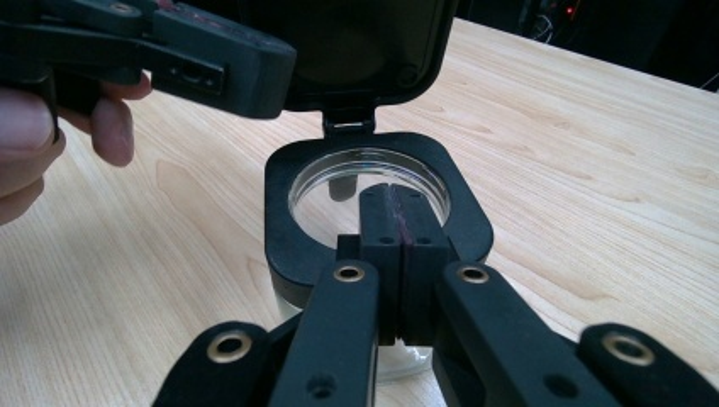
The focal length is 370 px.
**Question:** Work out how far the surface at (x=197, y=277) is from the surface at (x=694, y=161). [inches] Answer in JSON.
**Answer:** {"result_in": 14.5}

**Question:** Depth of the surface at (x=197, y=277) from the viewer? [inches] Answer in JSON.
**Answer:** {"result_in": 8.0}

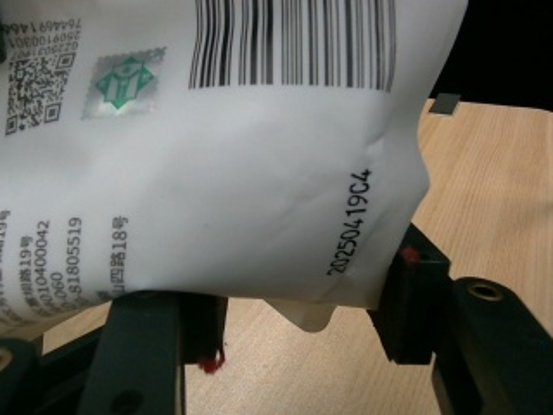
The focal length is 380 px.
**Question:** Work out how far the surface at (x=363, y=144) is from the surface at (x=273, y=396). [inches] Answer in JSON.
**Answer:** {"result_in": 5.3}

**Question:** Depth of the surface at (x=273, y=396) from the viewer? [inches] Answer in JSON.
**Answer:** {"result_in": 6.3}

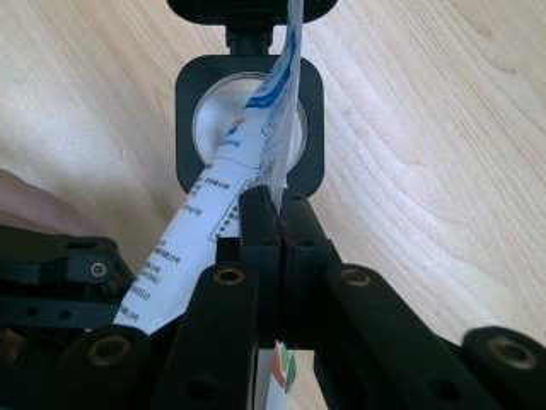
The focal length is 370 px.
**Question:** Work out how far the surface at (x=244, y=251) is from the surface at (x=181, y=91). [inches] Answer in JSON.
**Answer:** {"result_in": 4.8}

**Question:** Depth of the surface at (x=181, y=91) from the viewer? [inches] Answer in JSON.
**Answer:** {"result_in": 7.0}

